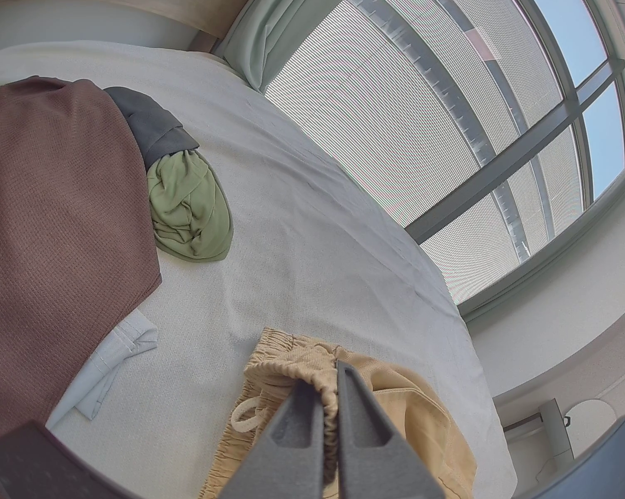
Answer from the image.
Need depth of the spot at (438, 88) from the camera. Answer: 0.892 m
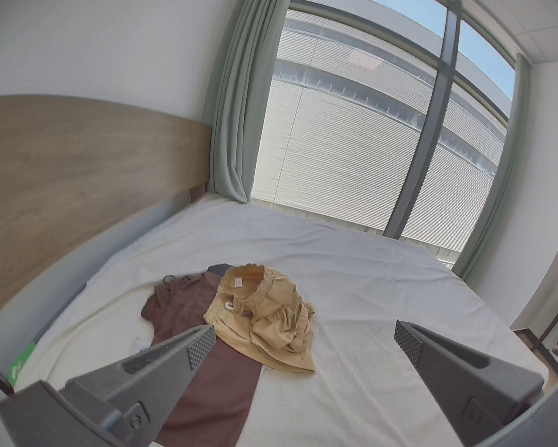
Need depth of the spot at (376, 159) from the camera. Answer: 1.410 m
